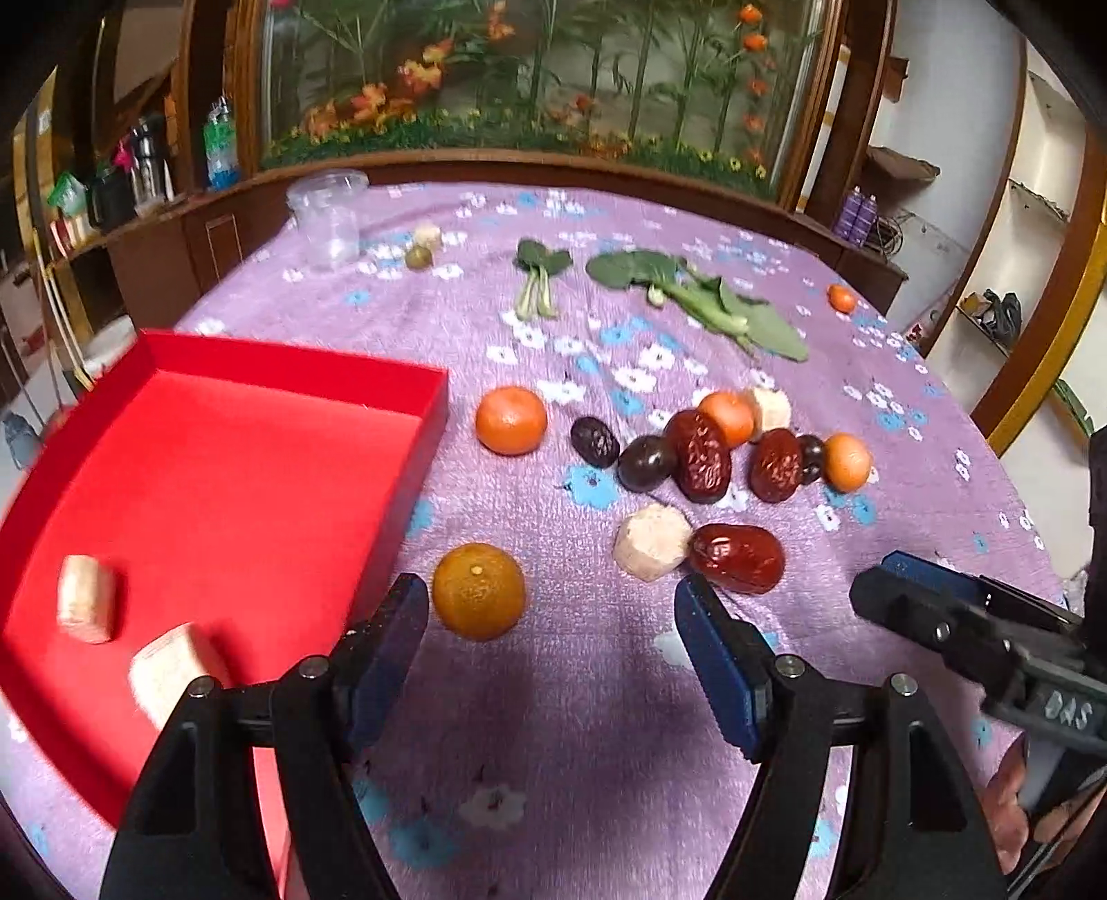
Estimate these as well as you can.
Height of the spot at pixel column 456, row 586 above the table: 0.025 m.
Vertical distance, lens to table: 0.153 m.
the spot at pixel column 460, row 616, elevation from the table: 0.019 m.
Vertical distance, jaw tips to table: 0.032 m.
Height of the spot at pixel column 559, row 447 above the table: 0.000 m.
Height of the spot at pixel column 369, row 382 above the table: 0.018 m.
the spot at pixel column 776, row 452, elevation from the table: 0.022 m.
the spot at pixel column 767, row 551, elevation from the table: 0.028 m.
